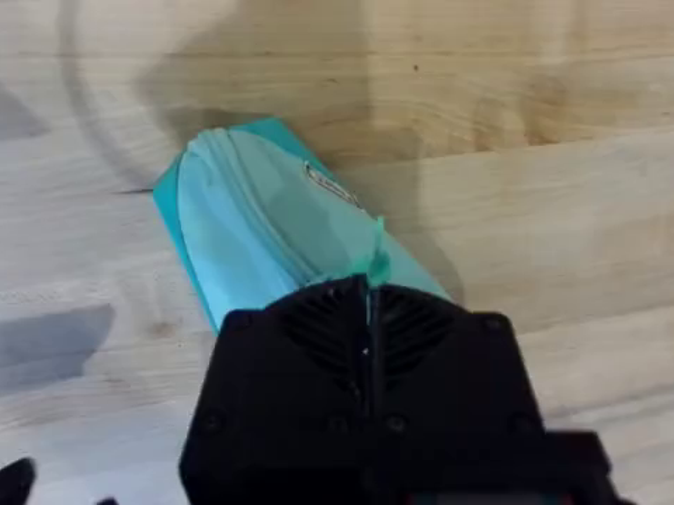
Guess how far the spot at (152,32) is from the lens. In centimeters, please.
24.2 cm.
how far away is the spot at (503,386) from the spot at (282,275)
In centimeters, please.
11.9 cm.
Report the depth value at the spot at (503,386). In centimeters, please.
11.7 cm.
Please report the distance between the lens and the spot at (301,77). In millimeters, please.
263 mm.
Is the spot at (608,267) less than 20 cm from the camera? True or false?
False.
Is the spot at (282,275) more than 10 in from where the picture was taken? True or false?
False.
